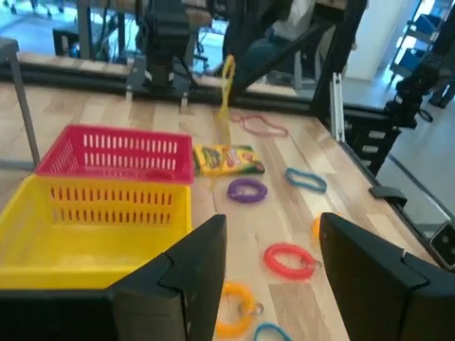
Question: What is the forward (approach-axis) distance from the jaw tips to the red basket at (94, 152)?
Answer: The approach depth from the fingertips to the red basket at (94, 152) is about 28.6 centimeters.

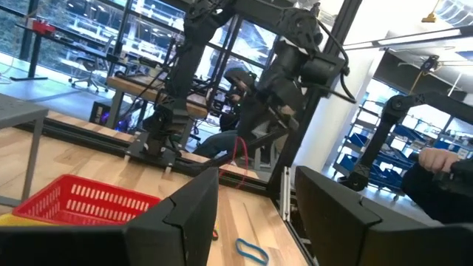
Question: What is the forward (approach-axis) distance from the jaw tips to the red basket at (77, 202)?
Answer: The approach depth from the fingertips to the red basket at (77, 202) is about 21.4 centimeters.

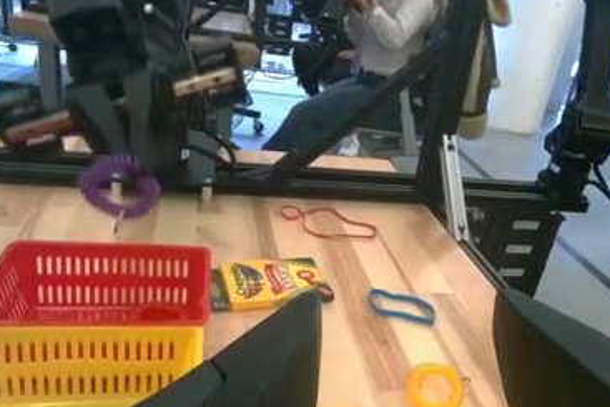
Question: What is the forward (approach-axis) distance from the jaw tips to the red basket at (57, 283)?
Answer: The approach depth from the fingertips to the red basket at (57, 283) is about 29.6 centimeters.

